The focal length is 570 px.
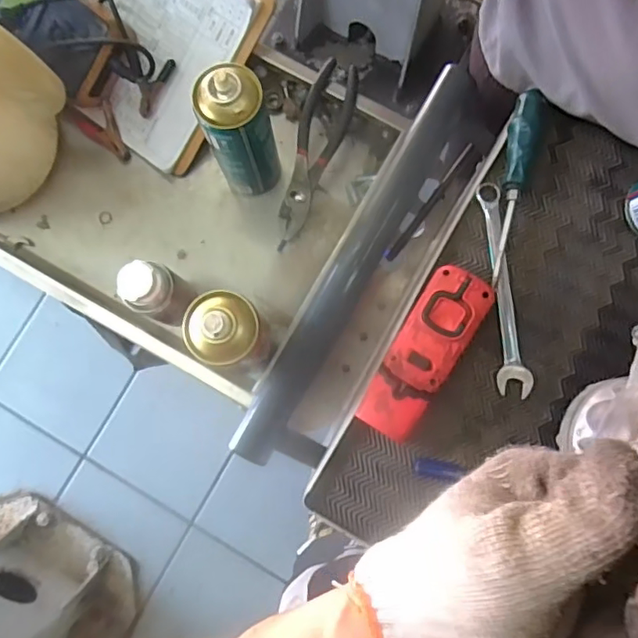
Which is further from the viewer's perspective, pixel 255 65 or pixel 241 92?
pixel 255 65

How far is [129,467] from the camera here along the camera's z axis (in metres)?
1.342

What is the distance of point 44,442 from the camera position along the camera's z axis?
1344mm

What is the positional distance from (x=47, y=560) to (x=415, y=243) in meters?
1.092

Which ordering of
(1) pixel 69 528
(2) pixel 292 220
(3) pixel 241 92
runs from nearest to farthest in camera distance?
(3) pixel 241 92
(2) pixel 292 220
(1) pixel 69 528

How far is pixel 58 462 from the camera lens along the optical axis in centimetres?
134.2

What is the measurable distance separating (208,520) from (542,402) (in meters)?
0.971

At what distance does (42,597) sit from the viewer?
1.115 metres

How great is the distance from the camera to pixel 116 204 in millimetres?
651

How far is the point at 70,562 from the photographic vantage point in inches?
49.20

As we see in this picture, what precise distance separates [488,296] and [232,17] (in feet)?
1.283

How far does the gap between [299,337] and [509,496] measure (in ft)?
1.076

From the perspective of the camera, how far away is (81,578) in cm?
122.0

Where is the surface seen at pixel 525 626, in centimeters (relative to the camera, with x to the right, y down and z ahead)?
(7.3, 10.9, 20.1)

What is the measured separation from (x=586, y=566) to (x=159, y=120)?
605 millimetres

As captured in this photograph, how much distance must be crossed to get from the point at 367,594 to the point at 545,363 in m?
0.352

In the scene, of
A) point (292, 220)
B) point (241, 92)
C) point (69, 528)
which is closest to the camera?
point (241, 92)

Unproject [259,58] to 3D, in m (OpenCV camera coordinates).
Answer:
(-0.065, -0.286, 0.622)

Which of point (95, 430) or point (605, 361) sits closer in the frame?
point (605, 361)

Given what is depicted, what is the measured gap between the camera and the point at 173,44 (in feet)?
2.027

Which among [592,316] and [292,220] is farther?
[292,220]

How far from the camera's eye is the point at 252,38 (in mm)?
600

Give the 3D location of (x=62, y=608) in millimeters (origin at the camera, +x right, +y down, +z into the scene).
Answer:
(-506, 573, 1124)
